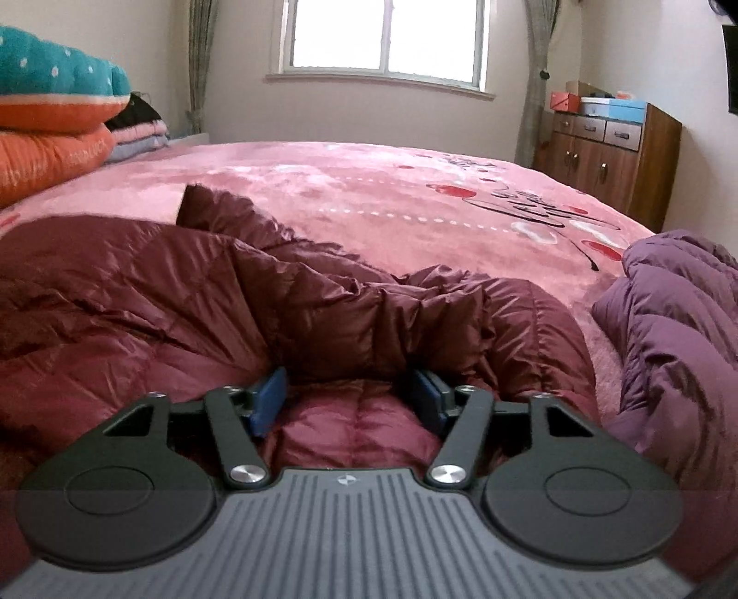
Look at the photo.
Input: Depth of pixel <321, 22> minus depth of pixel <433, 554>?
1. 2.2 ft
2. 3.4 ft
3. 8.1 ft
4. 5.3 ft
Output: 4
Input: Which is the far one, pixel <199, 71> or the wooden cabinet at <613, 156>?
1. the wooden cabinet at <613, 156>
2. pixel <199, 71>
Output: 2
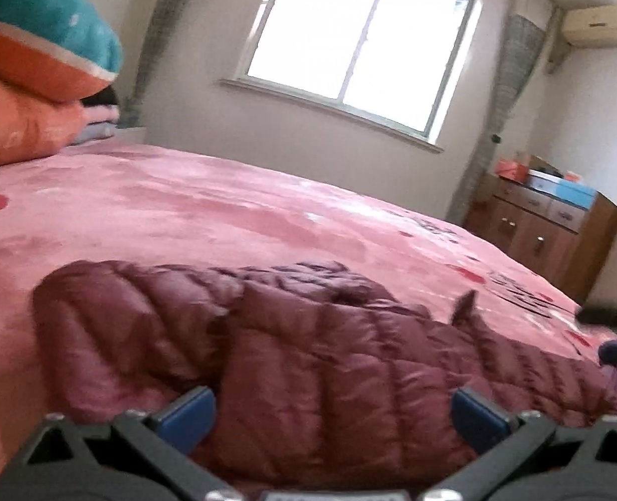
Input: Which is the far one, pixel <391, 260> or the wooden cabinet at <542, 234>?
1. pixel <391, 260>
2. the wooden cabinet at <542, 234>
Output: 2
